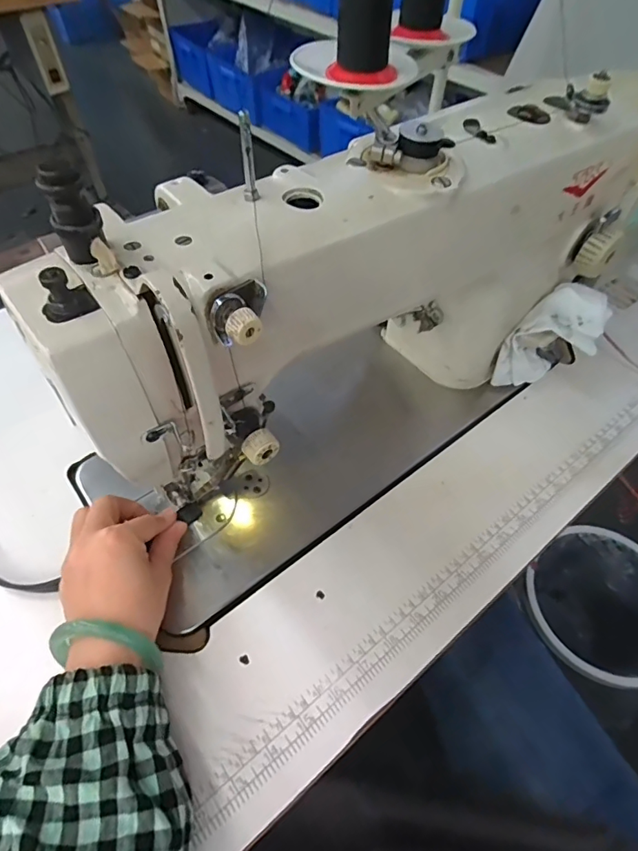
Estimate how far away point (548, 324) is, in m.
0.418
